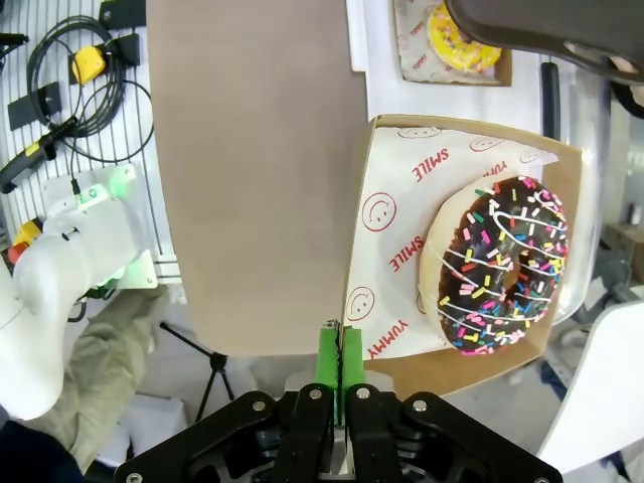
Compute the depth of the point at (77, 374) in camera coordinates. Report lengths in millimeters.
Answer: I'd say 800 millimeters.
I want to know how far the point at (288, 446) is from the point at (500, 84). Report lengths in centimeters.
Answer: About 44.4 centimeters.
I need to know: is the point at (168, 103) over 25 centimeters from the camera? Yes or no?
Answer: Yes
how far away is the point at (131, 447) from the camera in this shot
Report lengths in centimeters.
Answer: It's about 145.9 centimeters away.
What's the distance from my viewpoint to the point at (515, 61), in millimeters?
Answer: That's 380 millimeters.
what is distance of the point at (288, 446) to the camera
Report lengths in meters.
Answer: 0.081 meters or so.
